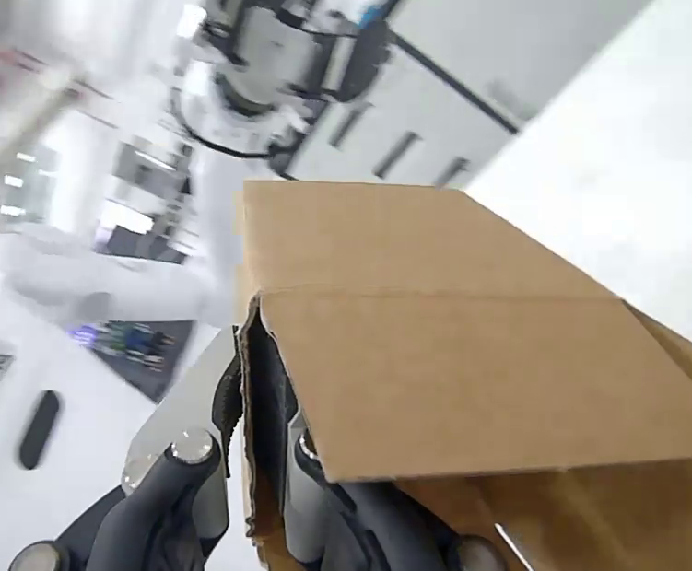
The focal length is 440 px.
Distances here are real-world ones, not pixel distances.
| Euclidean the spot at (592, 273)–the spot at (121, 314) | 57.2 cm |
| the spot at (676, 145) observed depth | 52.6 cm |
| the spot at (592, 273) distance to camera | 53.8 cm |
